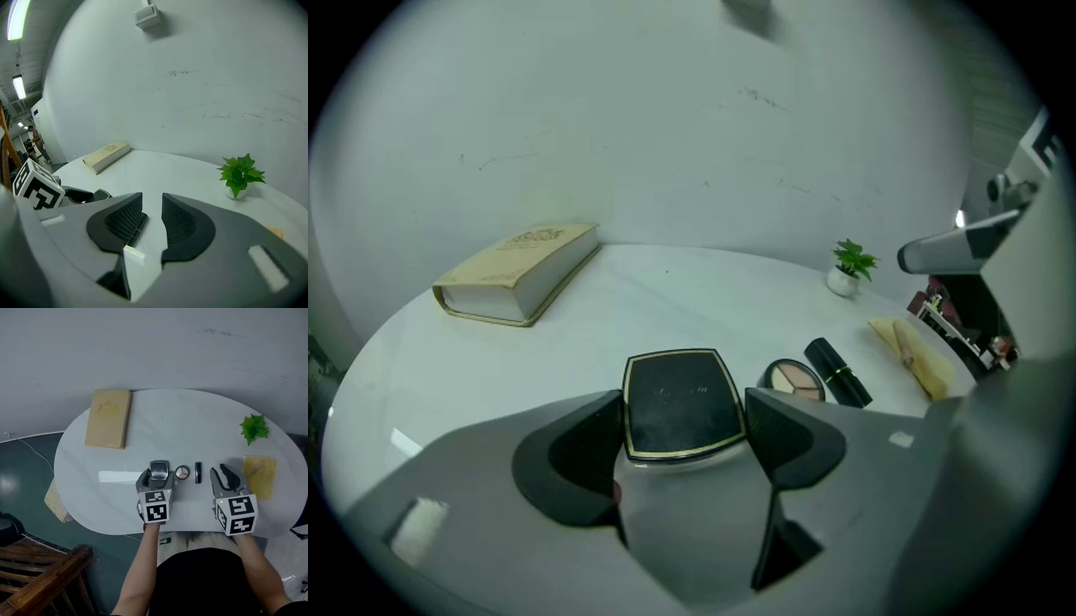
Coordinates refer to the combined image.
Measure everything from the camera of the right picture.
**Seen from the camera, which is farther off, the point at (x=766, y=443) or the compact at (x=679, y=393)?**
The compact at (x=679, y=393)

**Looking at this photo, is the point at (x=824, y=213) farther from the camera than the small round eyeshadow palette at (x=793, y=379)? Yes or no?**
Yes

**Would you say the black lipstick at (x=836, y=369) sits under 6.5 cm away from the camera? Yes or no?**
No

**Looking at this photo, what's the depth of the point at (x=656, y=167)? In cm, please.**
~26.6 cm

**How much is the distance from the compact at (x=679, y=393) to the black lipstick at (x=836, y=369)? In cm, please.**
~13.3 cm

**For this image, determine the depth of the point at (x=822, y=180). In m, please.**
~0.308 m

